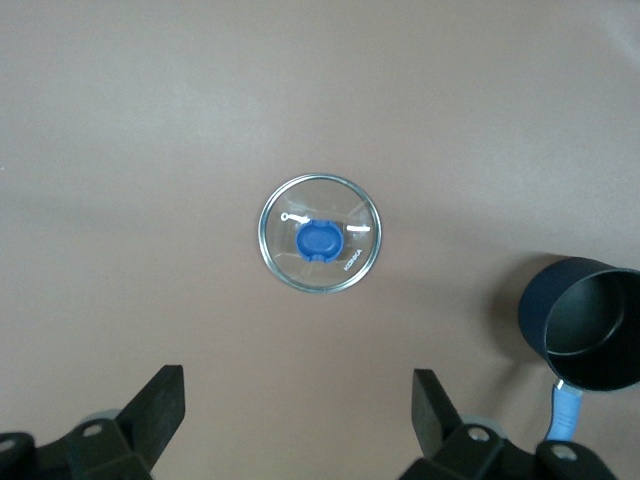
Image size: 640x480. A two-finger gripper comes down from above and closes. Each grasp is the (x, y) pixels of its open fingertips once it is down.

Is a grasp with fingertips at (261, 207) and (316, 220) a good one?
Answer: No

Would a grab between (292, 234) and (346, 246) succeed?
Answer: Yes

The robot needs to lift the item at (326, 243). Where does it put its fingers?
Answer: [[289, 233], [349, 242]]

